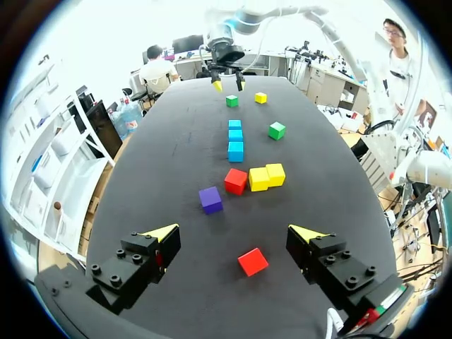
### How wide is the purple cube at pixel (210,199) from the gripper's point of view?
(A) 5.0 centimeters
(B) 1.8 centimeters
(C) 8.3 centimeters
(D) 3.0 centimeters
D

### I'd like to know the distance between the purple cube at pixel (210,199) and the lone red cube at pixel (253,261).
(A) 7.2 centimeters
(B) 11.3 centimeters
B

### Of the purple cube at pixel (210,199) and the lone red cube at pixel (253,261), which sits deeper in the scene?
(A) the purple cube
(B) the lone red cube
A

